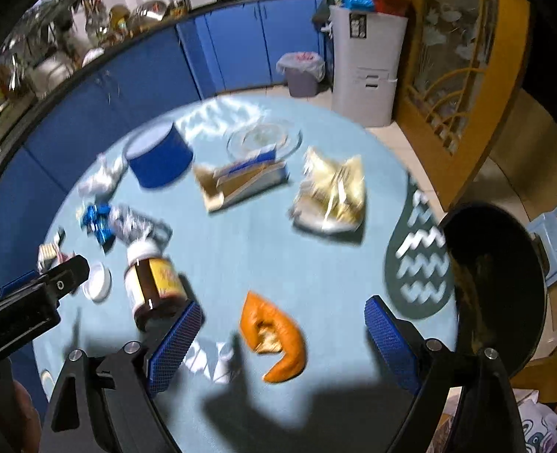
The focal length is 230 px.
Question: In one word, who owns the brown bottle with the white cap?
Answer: Unknown

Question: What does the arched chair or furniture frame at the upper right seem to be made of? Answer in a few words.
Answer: Brown wood

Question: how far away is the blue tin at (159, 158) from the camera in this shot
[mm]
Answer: 208 millimeters

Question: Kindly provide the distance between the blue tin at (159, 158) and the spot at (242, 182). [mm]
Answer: 101 millimeters

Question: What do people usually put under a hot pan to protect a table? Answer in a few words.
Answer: A trivet or heatproof mat

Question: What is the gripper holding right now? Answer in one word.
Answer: Nothing

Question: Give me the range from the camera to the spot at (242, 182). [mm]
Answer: 193 millimeters

